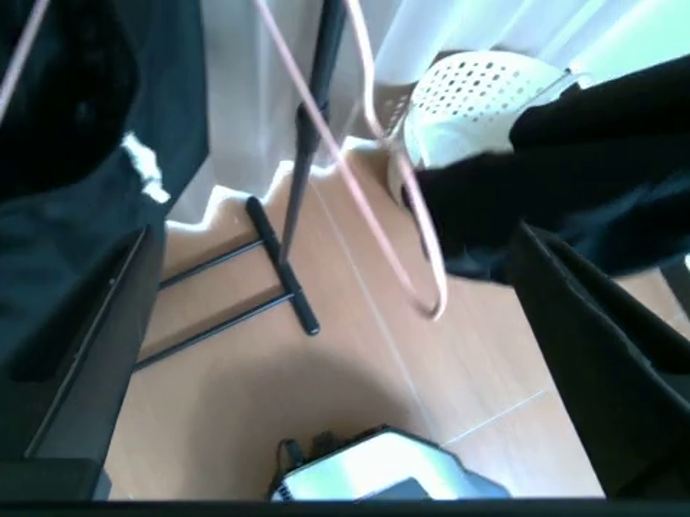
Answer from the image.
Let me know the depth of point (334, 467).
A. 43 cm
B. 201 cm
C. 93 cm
C
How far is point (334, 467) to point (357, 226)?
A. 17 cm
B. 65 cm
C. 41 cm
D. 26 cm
B
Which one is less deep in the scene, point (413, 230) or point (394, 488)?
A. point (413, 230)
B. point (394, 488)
B
